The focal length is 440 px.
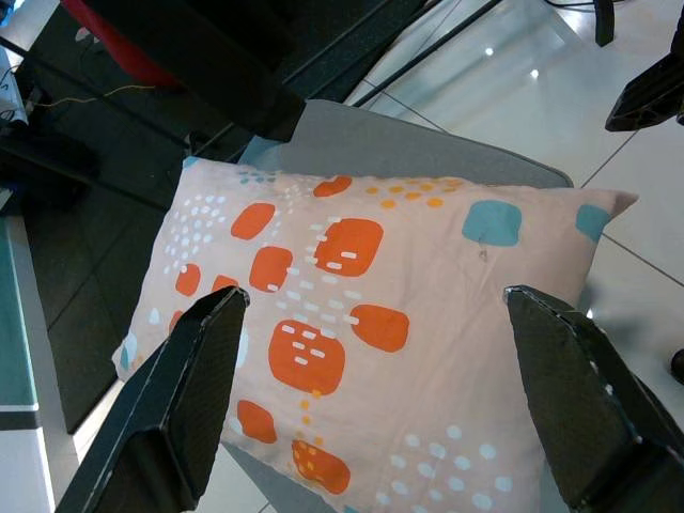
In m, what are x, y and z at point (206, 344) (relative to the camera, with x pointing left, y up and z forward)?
(0.026, -0.018, 0.083)

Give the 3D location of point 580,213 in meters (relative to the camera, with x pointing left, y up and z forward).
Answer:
(-0.220, 0.037, 0.402)

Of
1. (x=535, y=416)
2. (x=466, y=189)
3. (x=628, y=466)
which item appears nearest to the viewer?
(x=628, y=466)

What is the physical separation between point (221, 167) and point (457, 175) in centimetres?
32.9

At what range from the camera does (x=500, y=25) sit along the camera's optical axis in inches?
42.85

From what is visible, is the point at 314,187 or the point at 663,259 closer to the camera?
the point at 314,187

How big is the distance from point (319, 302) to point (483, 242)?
0.16 m

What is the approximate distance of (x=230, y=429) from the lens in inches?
17.27

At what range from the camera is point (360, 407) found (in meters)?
0.37

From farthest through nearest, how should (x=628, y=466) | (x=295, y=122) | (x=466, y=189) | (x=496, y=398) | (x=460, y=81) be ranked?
(x=460, y=81)
(x=295, y=122)
(x=466, y=189)
(x=496, y=398)
(x=628, y=466)

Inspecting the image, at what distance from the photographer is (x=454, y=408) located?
346 millimetres

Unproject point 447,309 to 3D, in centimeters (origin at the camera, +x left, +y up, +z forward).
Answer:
(-8.9, -4.8, 37.5)

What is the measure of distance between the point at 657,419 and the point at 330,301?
346 millimetres

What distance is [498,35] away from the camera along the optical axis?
1082 mm

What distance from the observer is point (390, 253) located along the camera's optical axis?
1.328 ft

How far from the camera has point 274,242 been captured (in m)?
0.48

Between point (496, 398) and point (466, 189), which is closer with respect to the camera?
point (496, 398)

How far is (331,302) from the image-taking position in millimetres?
408

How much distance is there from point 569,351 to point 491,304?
300 millimetres

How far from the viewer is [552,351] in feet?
0.29

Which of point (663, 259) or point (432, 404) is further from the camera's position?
point (663, 259)

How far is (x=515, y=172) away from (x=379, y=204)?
20.8 cm

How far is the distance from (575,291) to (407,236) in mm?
154
